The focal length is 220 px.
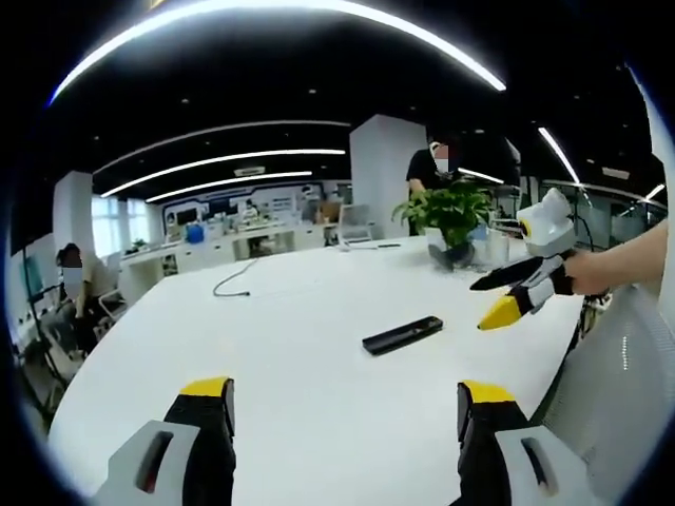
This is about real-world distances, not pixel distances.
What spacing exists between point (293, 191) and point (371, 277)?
4774mm

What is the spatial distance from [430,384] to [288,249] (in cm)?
294.9

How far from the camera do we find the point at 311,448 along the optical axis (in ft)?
0.561

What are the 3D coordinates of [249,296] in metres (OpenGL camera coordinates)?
(-0.281, -0.065, -0.580)

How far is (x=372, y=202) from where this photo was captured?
3.255 metres

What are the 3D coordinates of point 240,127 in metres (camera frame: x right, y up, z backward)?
(-1.833, 2.469, -2.834)

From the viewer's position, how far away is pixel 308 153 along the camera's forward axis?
4547 millimetres

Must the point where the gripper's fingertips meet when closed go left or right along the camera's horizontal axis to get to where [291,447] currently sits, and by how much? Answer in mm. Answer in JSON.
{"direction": "left", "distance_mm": 57}

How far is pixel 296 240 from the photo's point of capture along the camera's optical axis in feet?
9.148

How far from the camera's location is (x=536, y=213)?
19.3 centimetres

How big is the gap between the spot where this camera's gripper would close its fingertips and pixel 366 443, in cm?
13.2

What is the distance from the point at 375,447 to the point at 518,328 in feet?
1.121

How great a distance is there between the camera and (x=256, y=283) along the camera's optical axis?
69.6 cm

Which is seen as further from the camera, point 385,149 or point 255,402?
point 385,149

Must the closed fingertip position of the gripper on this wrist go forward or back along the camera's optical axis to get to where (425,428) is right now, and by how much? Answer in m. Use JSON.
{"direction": "forward", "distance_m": 0.060}

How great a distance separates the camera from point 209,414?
62 mm

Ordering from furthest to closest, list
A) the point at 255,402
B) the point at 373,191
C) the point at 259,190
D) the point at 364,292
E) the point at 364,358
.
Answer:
the point at 259,190
the point at 373,191
the point at 364,292
the point at 364,358
the point at 255,402

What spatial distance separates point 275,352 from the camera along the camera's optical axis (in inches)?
13.27

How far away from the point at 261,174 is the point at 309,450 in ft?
17.668

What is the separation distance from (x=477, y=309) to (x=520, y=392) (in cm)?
25.0

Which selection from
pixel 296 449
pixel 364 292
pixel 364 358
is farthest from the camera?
pixel 364 292

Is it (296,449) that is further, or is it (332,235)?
(332,235)

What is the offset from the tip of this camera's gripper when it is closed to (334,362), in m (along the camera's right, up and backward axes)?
(-0.019, -0.081, -0.188)

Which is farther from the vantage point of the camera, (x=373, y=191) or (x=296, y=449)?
(x=373, y=191)

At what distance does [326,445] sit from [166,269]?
320.0 centimetres

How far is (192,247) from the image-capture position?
2208 millimetres

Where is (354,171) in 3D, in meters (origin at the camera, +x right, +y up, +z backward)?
(0.090, 1.779, -3.604)
